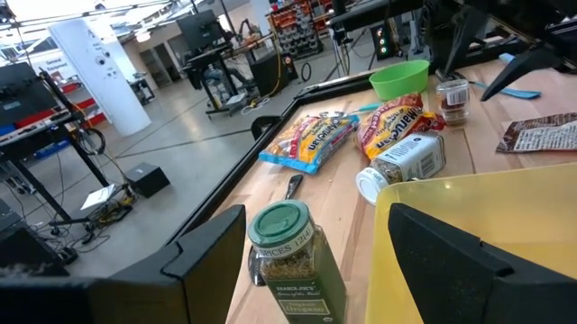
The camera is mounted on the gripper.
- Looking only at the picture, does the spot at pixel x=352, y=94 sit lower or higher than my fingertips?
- In the picture, the spot at pixel x=352, y=94 appears higher than the fingertips.
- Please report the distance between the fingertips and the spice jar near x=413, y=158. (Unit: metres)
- That's about 0.247 m.
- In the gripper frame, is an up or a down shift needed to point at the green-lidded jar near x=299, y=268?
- You'd move down.
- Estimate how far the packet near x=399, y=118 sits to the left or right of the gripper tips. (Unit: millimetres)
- I'd say 131 mm to the right.
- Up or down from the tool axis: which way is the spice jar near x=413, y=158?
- Go down.
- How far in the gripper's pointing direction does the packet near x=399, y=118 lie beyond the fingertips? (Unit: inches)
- Something like 11.2 in.
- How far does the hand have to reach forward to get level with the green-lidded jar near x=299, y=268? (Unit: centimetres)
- The green-lidded jar near x=299, y=268 is 6.6 cm ahead.
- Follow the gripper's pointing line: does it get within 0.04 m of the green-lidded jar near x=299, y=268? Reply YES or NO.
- NO
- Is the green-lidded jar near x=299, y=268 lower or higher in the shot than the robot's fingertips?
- The green-lidded jar near x=299, y=268 is lower in the shot.
